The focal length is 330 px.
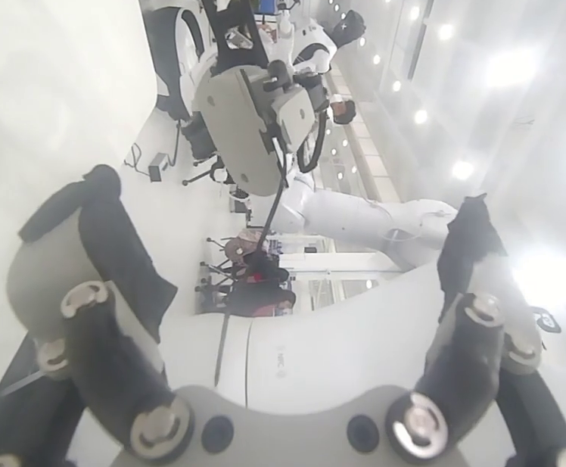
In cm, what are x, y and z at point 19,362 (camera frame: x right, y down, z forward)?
(-21.2, 10.0, 30.0)

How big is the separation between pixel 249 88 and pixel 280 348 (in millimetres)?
278

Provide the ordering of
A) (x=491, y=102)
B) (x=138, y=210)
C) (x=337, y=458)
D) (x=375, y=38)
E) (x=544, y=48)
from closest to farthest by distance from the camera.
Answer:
(x=337, y=458) < (x=138, y=210) < (x=544, y=48) < (x=491, y=102) < (x=375, y=38)

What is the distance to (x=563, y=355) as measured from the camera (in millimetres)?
299

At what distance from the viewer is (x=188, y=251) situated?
10.871 ft

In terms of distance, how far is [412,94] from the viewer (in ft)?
19.020

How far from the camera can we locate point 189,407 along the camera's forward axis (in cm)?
7.4

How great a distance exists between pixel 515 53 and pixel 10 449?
4827 mm

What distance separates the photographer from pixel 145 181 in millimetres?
2269

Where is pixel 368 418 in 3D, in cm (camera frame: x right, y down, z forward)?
(1.7, 3.6, 7.1)

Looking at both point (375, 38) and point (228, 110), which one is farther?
point (375, 38)

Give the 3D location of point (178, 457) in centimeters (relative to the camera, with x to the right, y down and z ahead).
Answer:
(-1.9, 4.0, 6.9)

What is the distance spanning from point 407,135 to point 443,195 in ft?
4.844

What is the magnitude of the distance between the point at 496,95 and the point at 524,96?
0.497m

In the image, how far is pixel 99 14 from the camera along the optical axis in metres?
0.428

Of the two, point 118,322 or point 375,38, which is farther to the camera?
point 375,38

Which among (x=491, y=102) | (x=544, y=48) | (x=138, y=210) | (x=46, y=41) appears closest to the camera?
(x=46, y=41)

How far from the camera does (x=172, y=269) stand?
2.917 meters

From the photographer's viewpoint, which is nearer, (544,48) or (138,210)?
(138,210)

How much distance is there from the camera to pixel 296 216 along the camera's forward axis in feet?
1.871

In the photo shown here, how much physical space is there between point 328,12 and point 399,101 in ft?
8.592

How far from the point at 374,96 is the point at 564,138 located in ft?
14.188

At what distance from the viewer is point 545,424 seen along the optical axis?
7.9 centimetres
